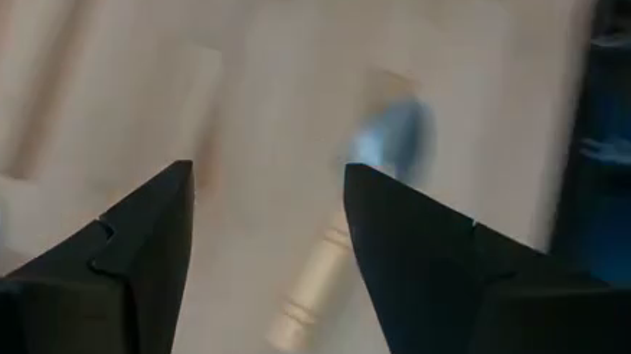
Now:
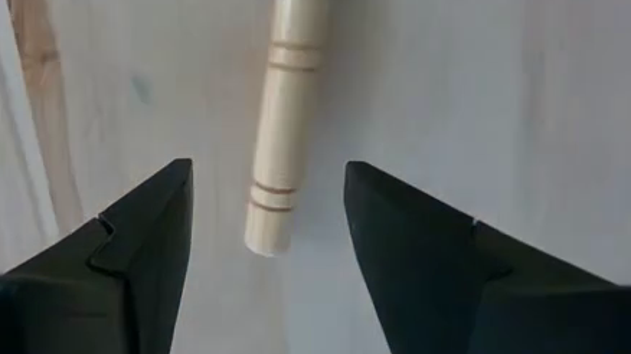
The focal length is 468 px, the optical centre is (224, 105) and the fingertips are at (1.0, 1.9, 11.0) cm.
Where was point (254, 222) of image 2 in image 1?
[286, 328]
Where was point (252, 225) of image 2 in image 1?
[285, 329]
